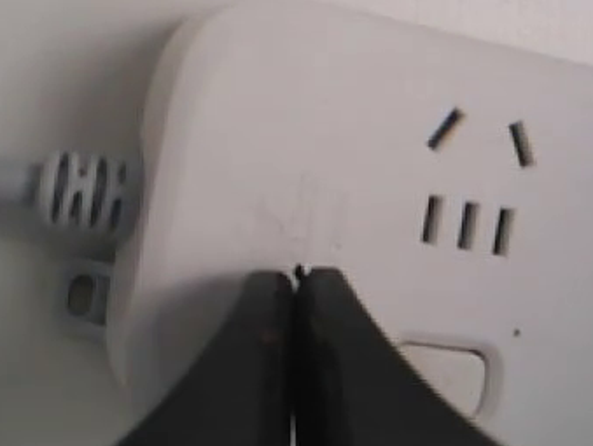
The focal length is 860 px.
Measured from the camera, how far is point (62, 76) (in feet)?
0.47

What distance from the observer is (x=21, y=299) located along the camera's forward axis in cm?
14.6

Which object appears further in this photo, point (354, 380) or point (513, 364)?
point (513, 364)

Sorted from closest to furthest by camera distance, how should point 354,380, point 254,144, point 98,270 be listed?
1. point 354,380
2. point 254,144
3. point 98,270

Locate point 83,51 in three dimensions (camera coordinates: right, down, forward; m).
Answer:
(-0.036, -0.029, 0.143)

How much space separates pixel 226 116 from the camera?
0.407ft

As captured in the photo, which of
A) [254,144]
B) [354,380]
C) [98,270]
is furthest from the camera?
[98,270]

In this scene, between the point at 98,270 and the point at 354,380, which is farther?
the point at 98,270

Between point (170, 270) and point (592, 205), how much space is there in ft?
0.23

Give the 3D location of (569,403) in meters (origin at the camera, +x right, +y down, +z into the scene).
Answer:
(0.044, 0.029, 0.145)

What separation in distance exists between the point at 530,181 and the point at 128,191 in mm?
63

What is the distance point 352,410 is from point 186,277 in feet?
0.16

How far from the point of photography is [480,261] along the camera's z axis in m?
0.14

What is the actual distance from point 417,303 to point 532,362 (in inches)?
0.89

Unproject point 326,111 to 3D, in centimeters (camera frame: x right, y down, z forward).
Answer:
(0.4, -1.7, 12.8)

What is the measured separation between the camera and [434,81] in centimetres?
13.2

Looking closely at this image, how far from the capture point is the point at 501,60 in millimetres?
135

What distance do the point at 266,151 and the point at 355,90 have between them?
0.02m

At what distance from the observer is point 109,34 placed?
0.14 metres

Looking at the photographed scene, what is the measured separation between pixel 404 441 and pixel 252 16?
71 millimetres

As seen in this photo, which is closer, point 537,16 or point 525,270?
point 525,270

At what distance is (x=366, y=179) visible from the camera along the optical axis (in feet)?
0.43

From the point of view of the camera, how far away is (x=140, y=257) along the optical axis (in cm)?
12.4
